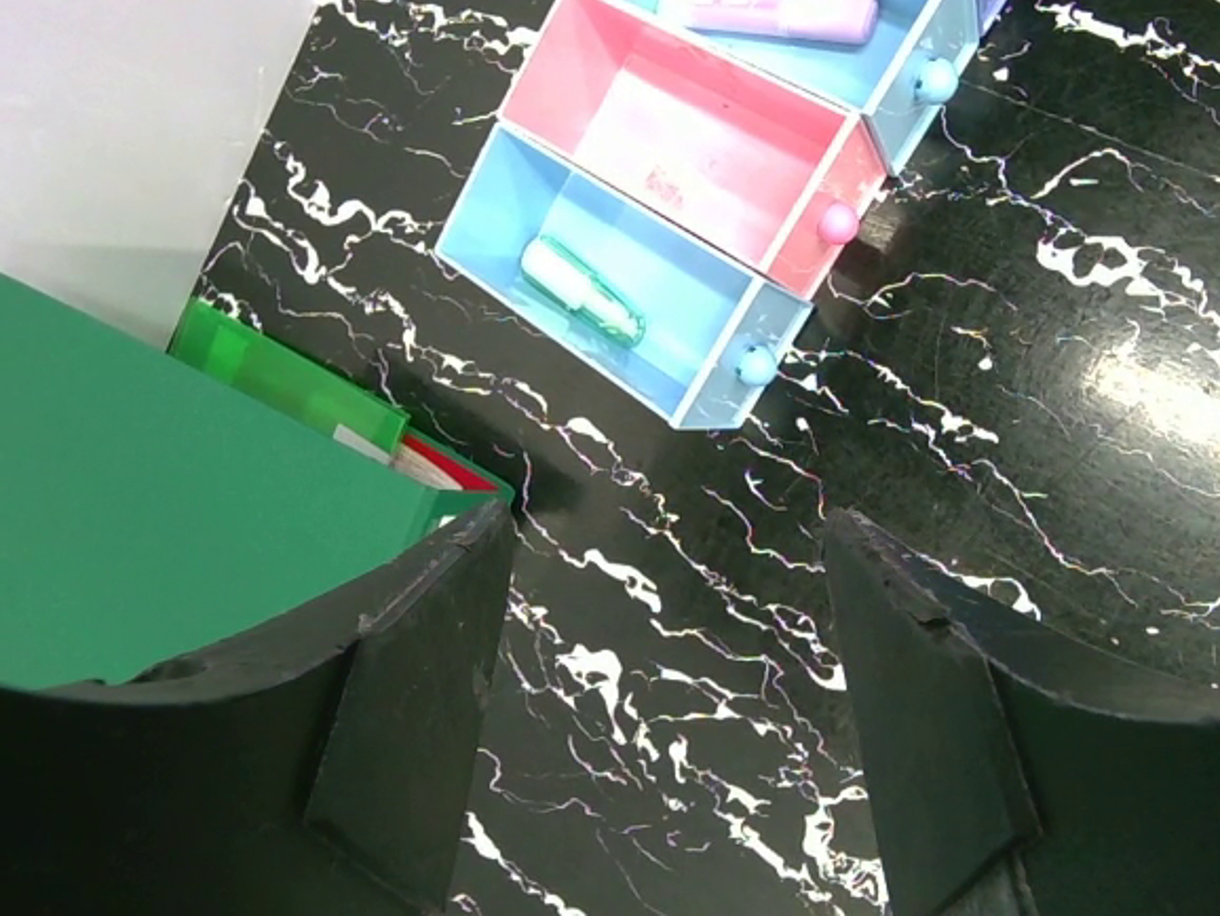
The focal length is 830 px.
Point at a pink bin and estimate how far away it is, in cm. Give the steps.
Position in the image: (771, 172)
Opposite edges: (534, 46), (857, 220)
Span in the image = sqrt((857 - 534)^2 + (220 - 46)^2) = 367 px
Physical span ≈ 18.0 cm
Depth = focal length * physical span / span in the image = 830 * 18.0 / 367 = 40.7 cm
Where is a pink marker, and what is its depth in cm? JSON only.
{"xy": [832, 17], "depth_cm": 39.5}
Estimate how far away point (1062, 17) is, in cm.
37.5
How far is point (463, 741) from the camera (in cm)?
11.9
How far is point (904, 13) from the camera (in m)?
0.393
